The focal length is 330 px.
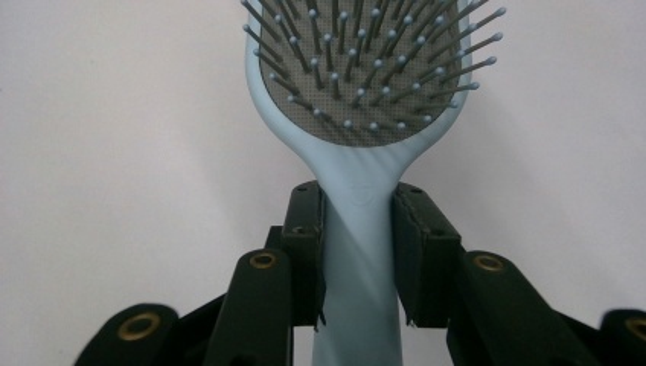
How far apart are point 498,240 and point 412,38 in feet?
0.475

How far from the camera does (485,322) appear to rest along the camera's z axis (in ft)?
0.175

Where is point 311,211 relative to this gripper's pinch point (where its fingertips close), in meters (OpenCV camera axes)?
(-0.012, 0.001, -0.029)

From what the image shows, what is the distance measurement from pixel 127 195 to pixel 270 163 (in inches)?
3.32

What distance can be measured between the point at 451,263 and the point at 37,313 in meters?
0.212

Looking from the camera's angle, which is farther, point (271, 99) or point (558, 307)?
point (558, 307)

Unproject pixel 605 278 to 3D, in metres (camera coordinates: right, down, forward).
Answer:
(0.160, 0.054, 0.186)

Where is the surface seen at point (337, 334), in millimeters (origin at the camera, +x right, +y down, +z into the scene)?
(4, 38, 82)

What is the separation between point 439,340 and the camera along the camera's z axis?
17.5cm

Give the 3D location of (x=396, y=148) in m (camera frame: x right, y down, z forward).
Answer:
(0.021, -0.010, 0.096)

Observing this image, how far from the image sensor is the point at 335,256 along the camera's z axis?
8.8 cm

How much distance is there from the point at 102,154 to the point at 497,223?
0.237 m

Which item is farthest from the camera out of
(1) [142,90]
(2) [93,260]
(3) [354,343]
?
(1) [142,90]

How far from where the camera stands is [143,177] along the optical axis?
194 millimetres

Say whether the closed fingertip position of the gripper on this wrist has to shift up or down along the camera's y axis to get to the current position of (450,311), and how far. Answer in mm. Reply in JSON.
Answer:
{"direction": "down", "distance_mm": 21}

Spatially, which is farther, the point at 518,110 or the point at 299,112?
the point at 518,110

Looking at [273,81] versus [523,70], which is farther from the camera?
[523,70]

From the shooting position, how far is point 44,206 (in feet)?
0.617

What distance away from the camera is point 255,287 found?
2.37 inches

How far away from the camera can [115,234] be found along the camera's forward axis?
0.607 ft

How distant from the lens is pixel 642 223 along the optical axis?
19.6 cm

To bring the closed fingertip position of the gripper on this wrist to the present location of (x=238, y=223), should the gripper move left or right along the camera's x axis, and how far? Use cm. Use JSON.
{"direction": "left", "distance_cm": 5.7}

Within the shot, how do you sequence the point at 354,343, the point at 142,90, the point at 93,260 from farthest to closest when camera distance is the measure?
the point at 142,90, the point at 93,260, the point at 354,343

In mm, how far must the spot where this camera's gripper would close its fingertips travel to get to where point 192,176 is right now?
119

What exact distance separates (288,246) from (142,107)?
18.0cm

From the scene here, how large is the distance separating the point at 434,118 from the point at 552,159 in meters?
0.155

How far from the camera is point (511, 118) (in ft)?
0.693
